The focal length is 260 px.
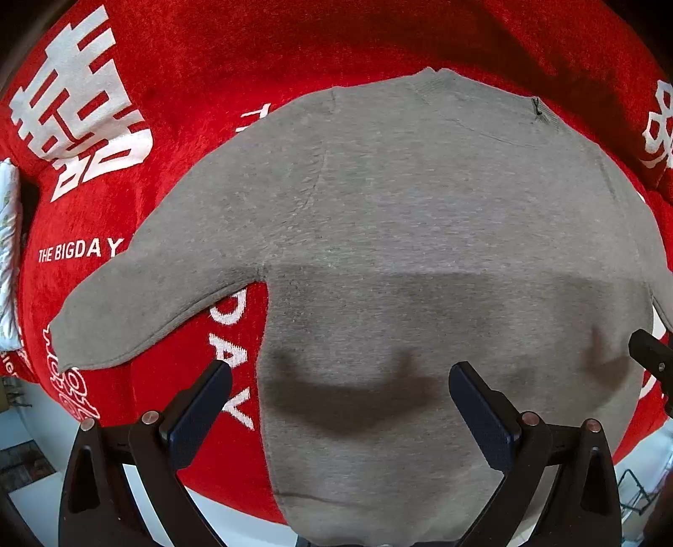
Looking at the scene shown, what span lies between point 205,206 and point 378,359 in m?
0.174

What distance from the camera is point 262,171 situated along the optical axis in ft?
0.586

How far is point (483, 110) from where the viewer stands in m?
0.169

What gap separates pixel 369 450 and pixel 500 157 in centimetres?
23.5

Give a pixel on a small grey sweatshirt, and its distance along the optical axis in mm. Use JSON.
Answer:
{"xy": [400, 219], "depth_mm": 161}

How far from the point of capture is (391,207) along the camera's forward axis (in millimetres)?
162

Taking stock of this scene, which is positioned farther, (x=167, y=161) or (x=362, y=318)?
(x=167, y=161)

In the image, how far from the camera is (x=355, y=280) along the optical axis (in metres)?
0.157

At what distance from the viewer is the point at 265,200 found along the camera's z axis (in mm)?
172

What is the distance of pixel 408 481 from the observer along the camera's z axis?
137 millimetres

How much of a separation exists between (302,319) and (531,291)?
0.520ft

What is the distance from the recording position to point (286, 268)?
0.161 meters

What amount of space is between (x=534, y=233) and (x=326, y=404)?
19.3cm

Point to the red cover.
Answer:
(210, 63)

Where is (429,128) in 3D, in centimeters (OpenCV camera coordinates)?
(7.3, -11.9, 16.6)

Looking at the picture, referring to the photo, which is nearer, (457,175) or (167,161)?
(457,175)

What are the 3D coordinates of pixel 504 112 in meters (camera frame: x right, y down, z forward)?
(0.160, -0.161, 0.167)

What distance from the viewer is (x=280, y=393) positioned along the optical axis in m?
0.157
